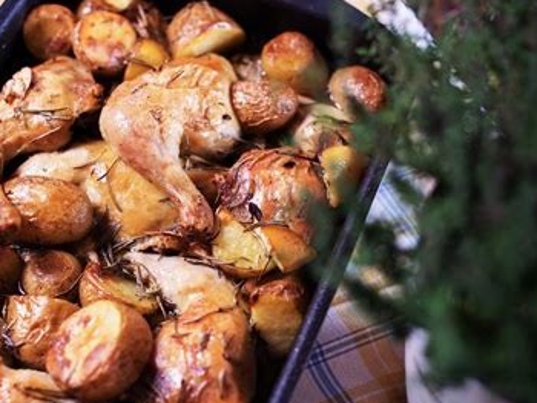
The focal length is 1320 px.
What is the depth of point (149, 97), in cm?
84.6
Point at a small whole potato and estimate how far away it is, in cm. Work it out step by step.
Location: (100, 350)
Endpoints: (57, 382), (143, 317)
Span in pixels = √((143 − 57)² + (382 − 317)²) = 108 px
True span ≈ 5.9 cm
Distance = focal length × true span ÷ span in pixels = 1320 × 5.9 ÷ 108 = 72.1 cm
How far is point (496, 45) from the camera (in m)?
0.70
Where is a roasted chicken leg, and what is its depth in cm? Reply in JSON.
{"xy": [20, 132], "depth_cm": 86.0}
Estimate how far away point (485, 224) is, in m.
0.65
